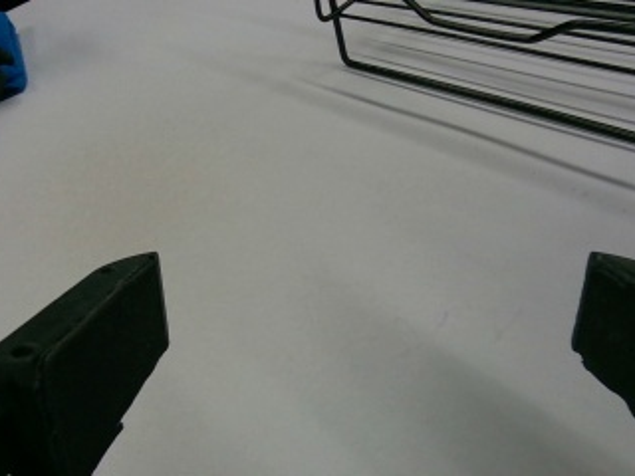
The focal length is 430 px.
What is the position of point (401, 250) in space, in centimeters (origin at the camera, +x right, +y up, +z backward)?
(3.5, -0.5, -17.6)

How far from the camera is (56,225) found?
235mm

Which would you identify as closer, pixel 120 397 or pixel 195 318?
pixel 120 397

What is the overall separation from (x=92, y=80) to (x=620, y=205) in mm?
360

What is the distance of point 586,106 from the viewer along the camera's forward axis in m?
0.205

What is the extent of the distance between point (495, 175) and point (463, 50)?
4.26 inches

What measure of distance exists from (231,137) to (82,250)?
9.9cm

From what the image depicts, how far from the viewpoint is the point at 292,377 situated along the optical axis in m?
0.152

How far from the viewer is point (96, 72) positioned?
0.349 metres

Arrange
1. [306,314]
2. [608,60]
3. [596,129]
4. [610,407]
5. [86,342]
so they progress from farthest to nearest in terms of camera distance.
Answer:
[608,60]
[596,129]
[306,314]
[610,407]
[86,342]

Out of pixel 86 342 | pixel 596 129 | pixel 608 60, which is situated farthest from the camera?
pixel 608 60

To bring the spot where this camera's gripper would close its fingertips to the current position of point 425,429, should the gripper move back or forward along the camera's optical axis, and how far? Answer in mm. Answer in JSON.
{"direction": "forward", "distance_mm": 19}

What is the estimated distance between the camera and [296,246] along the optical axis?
0.619ft

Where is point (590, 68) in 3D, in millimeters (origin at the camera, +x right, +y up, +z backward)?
(144, 89, -221)

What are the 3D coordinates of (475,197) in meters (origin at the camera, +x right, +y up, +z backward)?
(0.068, 0.018, -0.185)

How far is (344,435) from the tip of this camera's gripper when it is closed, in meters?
0.059

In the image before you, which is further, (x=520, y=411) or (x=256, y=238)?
(x=256, y=238)

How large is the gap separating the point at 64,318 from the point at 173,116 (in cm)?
23.8

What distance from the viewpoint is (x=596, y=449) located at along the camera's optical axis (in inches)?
4.65

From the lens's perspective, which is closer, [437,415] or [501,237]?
[437,415]

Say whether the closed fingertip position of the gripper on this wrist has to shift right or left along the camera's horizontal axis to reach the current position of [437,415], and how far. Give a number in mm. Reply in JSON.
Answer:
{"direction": "right", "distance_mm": 26}

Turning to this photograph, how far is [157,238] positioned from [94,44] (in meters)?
0.274

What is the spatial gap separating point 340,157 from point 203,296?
0.315 feet

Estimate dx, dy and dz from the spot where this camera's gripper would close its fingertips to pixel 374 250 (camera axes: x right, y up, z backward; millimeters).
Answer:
(12, 3, -67)

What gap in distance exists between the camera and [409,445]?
129mm

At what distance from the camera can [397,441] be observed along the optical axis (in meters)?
0.131

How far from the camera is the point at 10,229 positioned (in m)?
0.241
